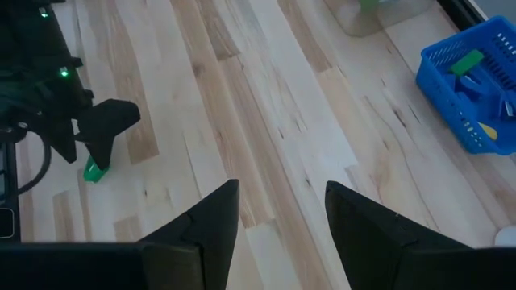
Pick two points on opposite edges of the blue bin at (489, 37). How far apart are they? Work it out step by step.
Physical size ~ 14.9 cm
Edges: (466, 31), (466, 149)
Size in pixels = 149 - 31 = 118 px
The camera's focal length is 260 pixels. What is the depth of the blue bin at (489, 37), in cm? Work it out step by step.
Distance = focal length * physical size / size in pixels = 260 * 14.9 / 118 = 32.8 cm
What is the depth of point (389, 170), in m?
0.346
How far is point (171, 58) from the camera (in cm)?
44.3
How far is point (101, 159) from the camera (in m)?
0.350
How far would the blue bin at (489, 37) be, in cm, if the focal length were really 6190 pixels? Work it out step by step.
Distance = focal length * physical size / size in pixels = 6190 * 14.9 / 118 = 781.6 cm
